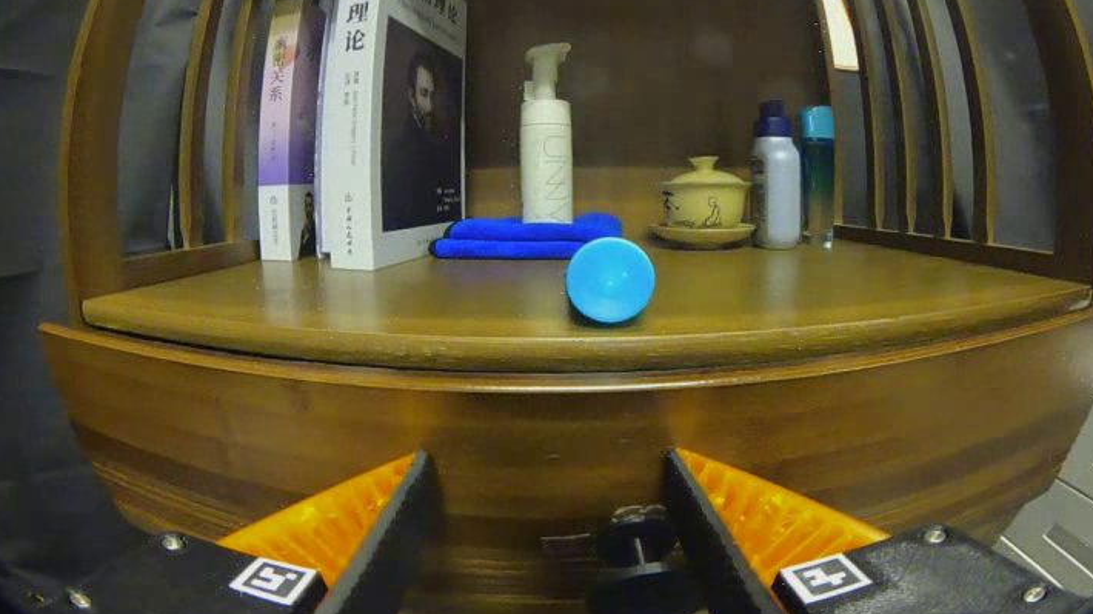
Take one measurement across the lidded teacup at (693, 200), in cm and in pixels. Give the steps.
Physical size ≈ 7.5 cm
Edge pixels: (662, 192), (748, 214)
Apparent size = √((748 − 662)² + (214 − 192)²) = 89 px
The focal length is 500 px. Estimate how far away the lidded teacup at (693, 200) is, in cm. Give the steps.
Depth = focal length × physical size ÷ apparent size = 500 × 7.5 ÷ 89 = 42.1 cm
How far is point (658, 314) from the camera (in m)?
0.19
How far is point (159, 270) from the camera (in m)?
0.24
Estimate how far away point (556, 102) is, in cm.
41.0
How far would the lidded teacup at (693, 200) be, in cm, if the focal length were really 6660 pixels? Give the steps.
Depth = focal length × physical size ÷ apparent size = 6660 × 7.5 ÷ 89 = 561.2 cm
